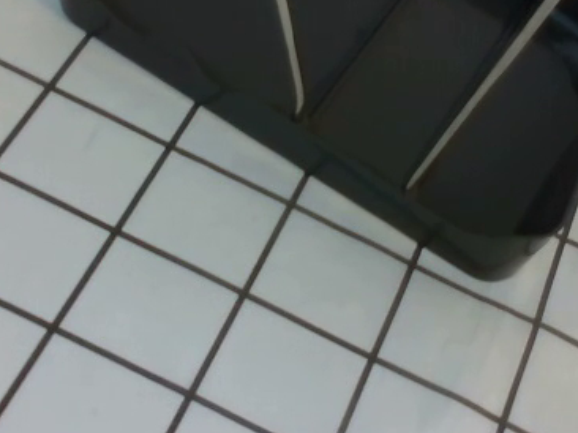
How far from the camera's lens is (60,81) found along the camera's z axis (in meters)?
0.356

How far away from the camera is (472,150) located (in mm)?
379

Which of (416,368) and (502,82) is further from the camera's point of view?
(502,82)

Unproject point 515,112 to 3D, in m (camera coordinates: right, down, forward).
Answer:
(0.093, -0.042, 0.392)

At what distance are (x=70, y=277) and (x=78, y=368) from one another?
3.2cm

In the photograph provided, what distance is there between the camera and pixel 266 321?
1.069 ft

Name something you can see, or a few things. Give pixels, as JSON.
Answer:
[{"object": "rack", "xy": [484, 101]}]

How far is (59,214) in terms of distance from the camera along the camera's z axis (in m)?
0.331

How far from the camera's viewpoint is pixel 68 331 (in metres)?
0.312

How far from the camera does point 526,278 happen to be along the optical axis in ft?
1.159

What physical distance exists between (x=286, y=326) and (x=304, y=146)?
6.8 centimetres

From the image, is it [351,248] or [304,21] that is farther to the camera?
[304,21]

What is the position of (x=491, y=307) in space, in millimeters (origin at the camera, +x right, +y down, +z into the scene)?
(73, 33, 345)

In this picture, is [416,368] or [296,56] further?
[296,56]

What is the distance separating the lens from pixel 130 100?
1.172 feet

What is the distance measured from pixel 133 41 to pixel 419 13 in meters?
0.126

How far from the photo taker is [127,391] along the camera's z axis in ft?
1.004

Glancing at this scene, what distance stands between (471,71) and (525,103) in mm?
26
